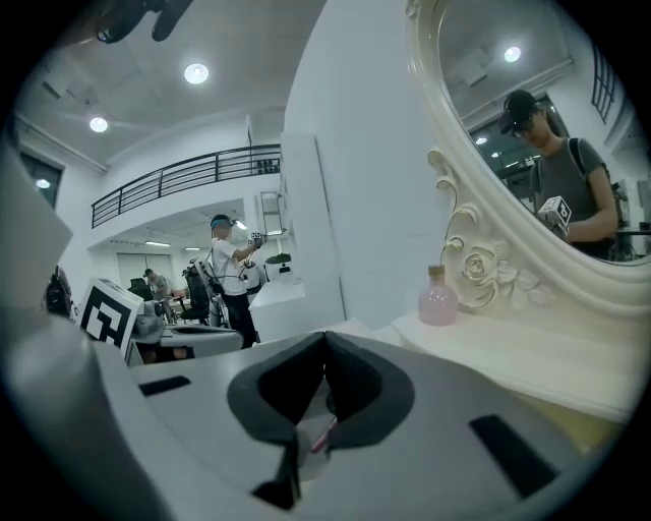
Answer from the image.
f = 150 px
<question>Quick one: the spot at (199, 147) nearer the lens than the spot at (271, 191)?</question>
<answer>nope</answer>
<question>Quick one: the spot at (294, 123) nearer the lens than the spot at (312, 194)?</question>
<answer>nope</answer>
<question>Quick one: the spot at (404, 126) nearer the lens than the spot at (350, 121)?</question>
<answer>yep</answer>
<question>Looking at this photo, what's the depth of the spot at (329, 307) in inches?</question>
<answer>~38.9 in</answer>
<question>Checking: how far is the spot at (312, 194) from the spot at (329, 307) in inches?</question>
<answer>~29.7 in</answer>
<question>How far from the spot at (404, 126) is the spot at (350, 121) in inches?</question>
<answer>~13.2 in</answer>
